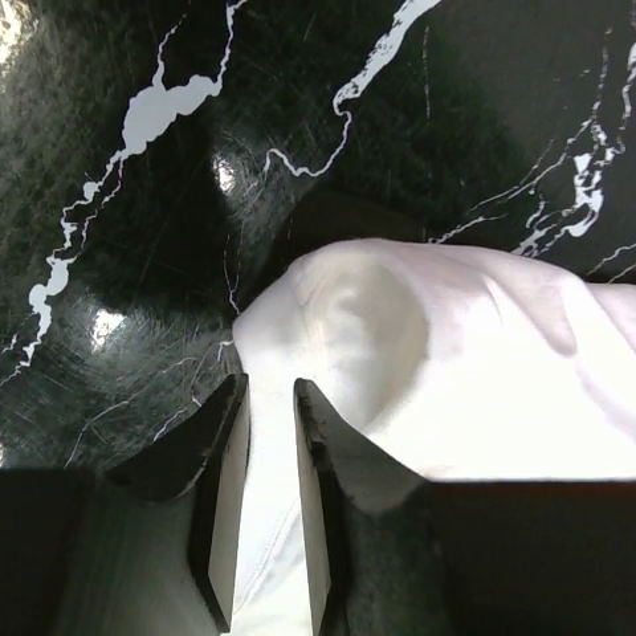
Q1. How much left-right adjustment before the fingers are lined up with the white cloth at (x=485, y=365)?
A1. Right 61 millimetres

